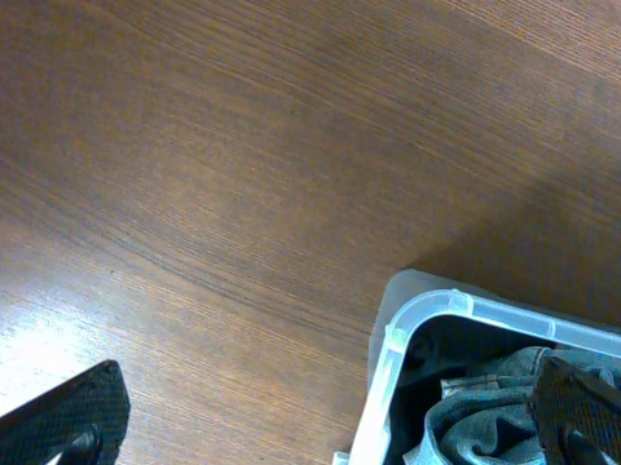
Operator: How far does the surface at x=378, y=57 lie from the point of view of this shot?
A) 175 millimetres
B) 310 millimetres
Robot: B
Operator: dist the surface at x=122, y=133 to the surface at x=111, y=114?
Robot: 16 millimetres
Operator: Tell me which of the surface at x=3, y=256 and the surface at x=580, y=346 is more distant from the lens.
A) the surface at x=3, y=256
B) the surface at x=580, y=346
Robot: A
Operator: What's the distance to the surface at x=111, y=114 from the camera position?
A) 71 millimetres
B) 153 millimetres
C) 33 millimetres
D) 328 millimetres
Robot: D
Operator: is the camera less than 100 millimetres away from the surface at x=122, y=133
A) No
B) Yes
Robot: A
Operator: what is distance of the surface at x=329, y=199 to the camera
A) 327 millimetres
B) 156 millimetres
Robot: A
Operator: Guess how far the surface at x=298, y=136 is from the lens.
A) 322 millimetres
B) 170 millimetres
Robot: A
